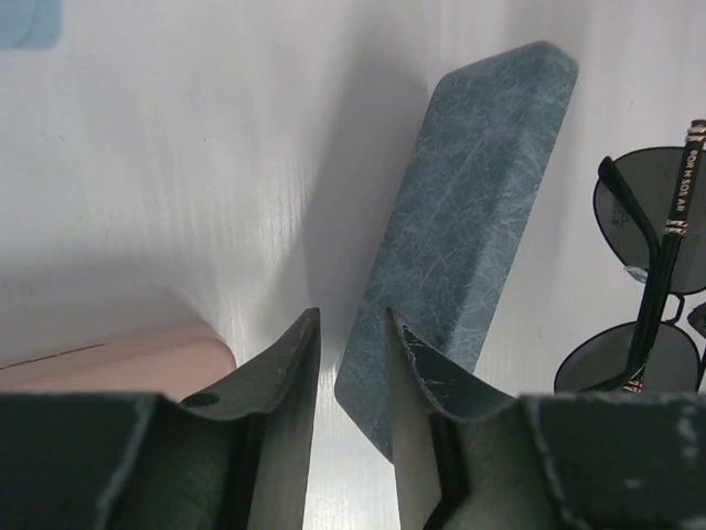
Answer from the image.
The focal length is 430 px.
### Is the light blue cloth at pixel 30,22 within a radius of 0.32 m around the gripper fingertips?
Yes

